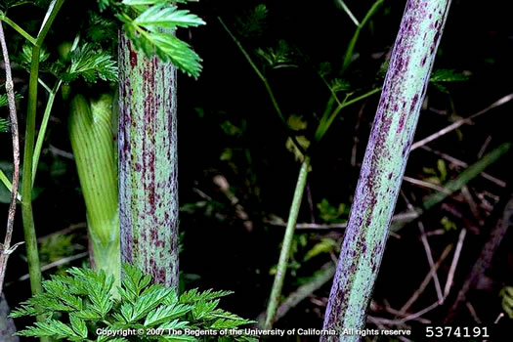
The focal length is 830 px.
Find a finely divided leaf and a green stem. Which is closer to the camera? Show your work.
Finely divided leaf: at (167, 18), depth ≈ 40.4 cm
Green stem: at (148, 163), depth ≈ 49.7 cm
Comparison: 40.4 < 49.7
Closer: finely divided leaf
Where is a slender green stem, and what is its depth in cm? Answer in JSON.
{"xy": [27, 177], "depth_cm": 49.6}
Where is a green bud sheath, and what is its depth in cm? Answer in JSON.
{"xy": [97, 178], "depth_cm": 59.2}
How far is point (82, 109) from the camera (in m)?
0.593
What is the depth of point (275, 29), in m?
0.854
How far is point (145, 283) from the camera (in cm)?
51.3
